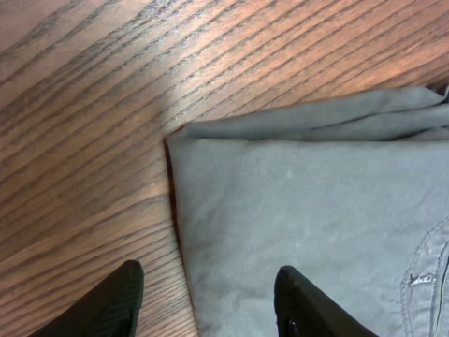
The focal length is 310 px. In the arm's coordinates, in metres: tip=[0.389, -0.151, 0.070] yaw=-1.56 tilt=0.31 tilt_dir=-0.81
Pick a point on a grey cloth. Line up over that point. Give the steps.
Grey cloth: pixel (348, 187)
Where the gripper would land: (179, 198)
Offset right in the image ≈ 0.094 m
Offset up in the image ≈ 0.005 m
Image right, in the arm's axes = (cos(yaw), sin(yaw)) = (cos(-1.56), sin(-1.56)) = (0.011, -1.000)
Image up, in the arm's axes = (-sin(yaw), cos(yaw)) = (1.000, 0.011)
Move = offset right × image right + offset up × image up = 0.094 × (0.011, -1.000) + 0.005 × (1.000, 0.011) = (0.006, -0.094) m
Goal = tip + move = (0.389, -0.151) + (0.006, -0.094) = (0.395, -0.245) m
Length of the move = √(0.006² + (-0.094)²) = 0.094 m
Already lined up (within 0.02 m)? 0.094 ≥ 0.02, so no
